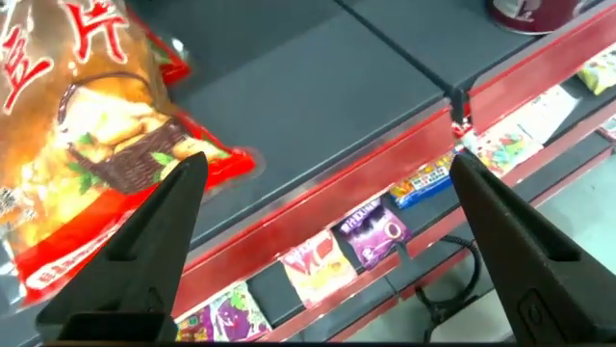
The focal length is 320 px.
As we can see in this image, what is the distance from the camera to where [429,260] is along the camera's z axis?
94.3cm

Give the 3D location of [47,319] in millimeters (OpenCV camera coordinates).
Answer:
(-53, 28, 64)

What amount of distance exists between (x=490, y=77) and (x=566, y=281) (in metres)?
0.207

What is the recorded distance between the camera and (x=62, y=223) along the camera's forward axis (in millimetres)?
196

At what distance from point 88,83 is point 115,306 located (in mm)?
173

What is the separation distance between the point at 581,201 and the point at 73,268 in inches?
55.14

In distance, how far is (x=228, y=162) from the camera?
225 millimetres

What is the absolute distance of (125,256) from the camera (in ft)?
0.265

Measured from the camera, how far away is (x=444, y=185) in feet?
2.021

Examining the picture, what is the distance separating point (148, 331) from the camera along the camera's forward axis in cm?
6.4

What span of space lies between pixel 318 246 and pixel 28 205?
452 millimetres

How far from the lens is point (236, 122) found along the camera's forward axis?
0.257m

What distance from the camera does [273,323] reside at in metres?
0.566

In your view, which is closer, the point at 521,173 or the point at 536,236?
the point at 536,236

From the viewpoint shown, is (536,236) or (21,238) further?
(21,238)

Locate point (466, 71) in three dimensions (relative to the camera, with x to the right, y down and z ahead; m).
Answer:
(0.122, -0.084, 0.243)

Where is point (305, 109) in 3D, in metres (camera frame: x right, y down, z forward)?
(-0.002, -0.056, 0.252)

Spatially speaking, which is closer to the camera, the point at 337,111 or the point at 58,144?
the point at 58,144

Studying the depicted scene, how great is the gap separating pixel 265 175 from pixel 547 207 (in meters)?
1.207

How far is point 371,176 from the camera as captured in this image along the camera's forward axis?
0.235 m

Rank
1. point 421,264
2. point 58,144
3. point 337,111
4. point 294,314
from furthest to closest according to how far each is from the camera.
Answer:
1. point 421,264
2. point 294,314
3. point 337,111
4. point 58,144

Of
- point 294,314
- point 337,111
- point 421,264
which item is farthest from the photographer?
point 421,264

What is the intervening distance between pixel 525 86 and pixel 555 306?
0.237 metres
